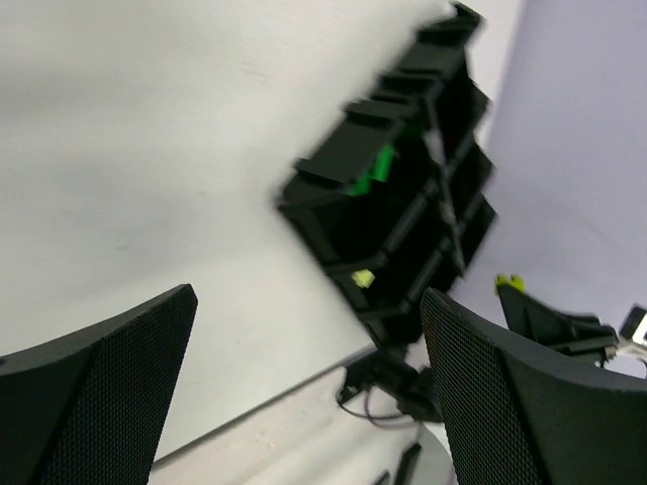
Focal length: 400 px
### Quick one: the surface at 430,459 nearer the lens than the surface at 103,88? Return a boolean.
false

### I want to know how far the surface at 584,316 is from the camera. In centimetres, please. Round it. Number only.
43

### What's the camera depth reading for the surface at 290,447? In centimetres, please. Round it. Number only.
59

### The surface at 233,25 vs the surface at 524,166: is the first one farther from the camera? Return a boolean.
false

### Camera-to-surface at 461,241 range? In centimetres, please. Round it. Number only.
68

### dist the surface at 290,447 to the surface at 584,316? In centimetres, please. Round it. Number only.
44

